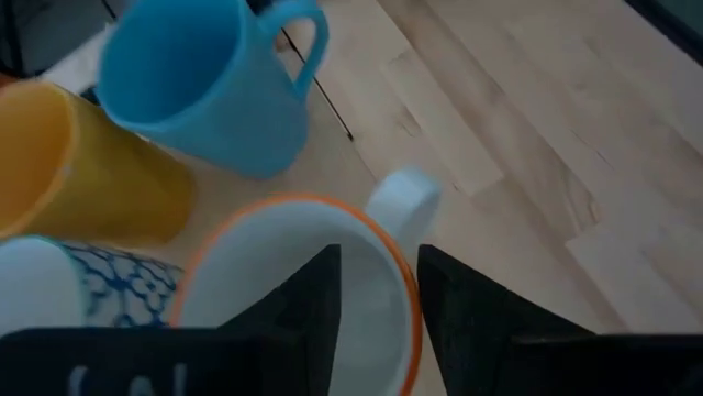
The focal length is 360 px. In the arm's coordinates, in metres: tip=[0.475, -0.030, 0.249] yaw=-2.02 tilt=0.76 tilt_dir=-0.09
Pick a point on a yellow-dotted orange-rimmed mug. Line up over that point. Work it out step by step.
Yellow-dotted orange-rimmed mug: at (275, 235)
Going straight down, the gripper lands at: (387, 262)
Error right in the image ~ -0.041 m
Error up in the image ~ 0.012 m
Image right, in the arm's axes = (cos(yaw), sin(yaw)) = (cos(-2.02), sin(-2.02)) = (-0.434, -0.901)
Image up, in the arm's axes = (-sin(yaw), cos(yaw)) = (0.901, -0.434)
Move = error right * image right + error up * image up = -0.041 * (-0.434, -0.901) + 0.012 * (0.901, -0.434) = (0.029, 0.032) m
Goal = tip + move = (0.475, -0.030) + (0.029, 0.032) = (0.504, 0.002) m
Distance to move = sqrt(0.029**2 + 0.032**2) = 0.043 m
Lined up before the move (within 0.02 m)? 0.043 >= 0.02, so no
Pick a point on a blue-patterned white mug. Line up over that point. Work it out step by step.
Blue-patterned white mug: at (74, 284)
Going straight down, the gripper lands at: (387, 262)
Error right in the image ~ -0.123 m
Error up in the image ~ -0.003 m
Image right, in the arm's axes = (cos(yaw), sin(yaw)) = (cos(-2.02), sin(-2.02)) = (-0.434, -0.901)
Image up, in the arm's axes = (-sin(yaw), cos(yaw)) = (0.901, -0.434)
Move = error right * image right + error up * image up = -0.123 * (-0.434, -0.901) + (-0.003) * (0.901, -0.434) = (0.051, 0.112) m
Goal = tip + move = (0.475, -0.030) + (0.051, 0.112) = (0.526, 0.082) m
Distance to move = sqrt(0.051**2 + 0.112**2) = 0.123 m
Lined up before the move (within 0.02 m)? 0.123 >= 0.02, so no
